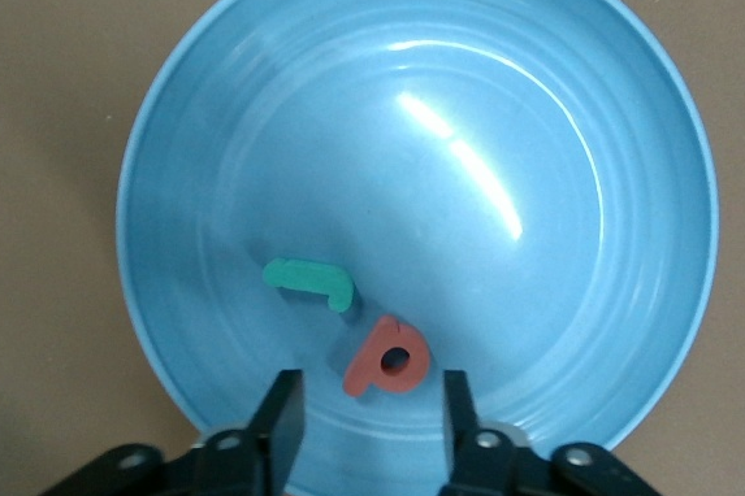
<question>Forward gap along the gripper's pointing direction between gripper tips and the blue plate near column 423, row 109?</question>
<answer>Roughly 1.1 inches ahead of the tips.</answer>
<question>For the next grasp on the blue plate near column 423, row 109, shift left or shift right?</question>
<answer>That's right.</answer>
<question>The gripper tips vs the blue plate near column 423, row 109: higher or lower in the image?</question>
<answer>The gripper tips are lower in the image.</answer>
